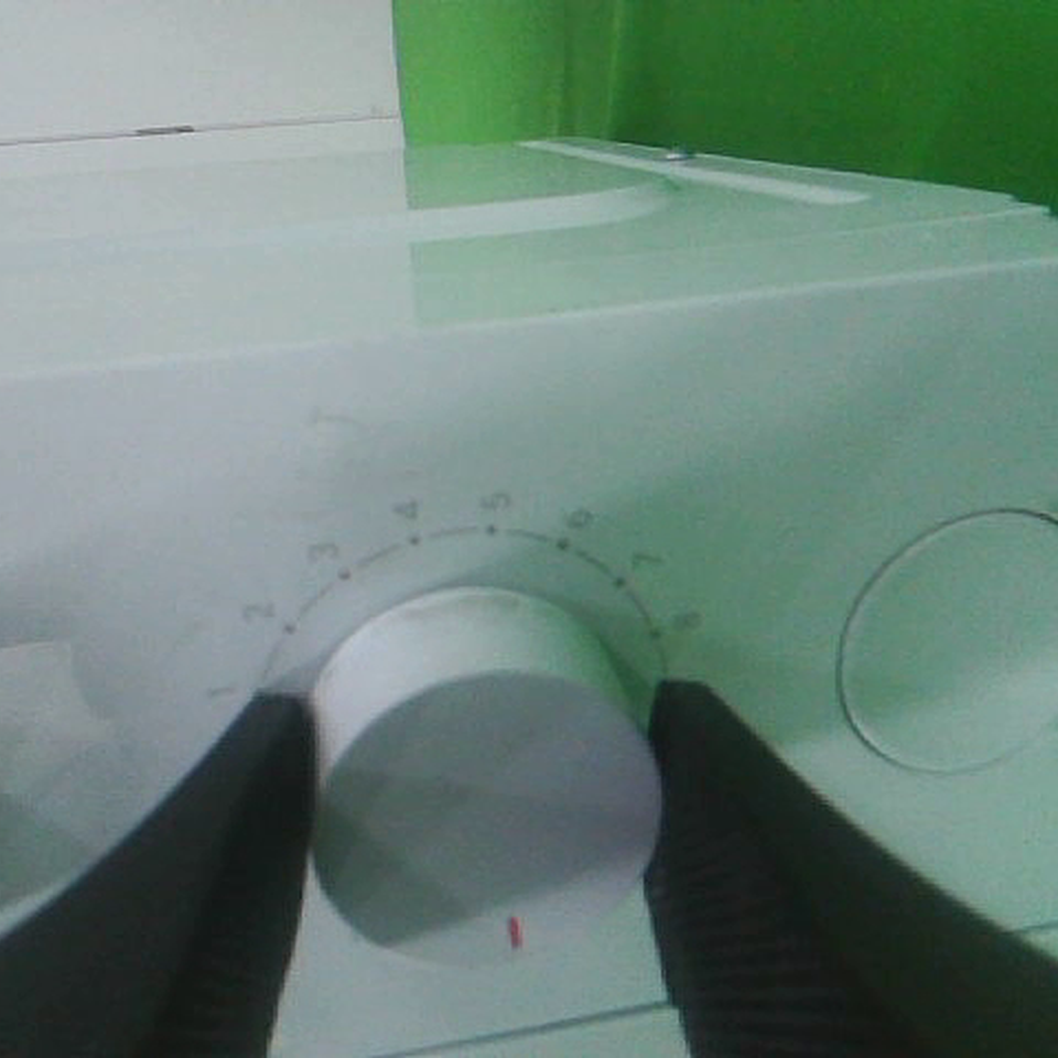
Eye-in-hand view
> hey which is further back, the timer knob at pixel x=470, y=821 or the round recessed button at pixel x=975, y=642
The round recessed button is more distant.
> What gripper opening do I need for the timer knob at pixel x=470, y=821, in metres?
I'd put it at 0.033 metres.
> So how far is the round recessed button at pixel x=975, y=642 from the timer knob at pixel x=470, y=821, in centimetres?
It's about 6.7 centimetres.
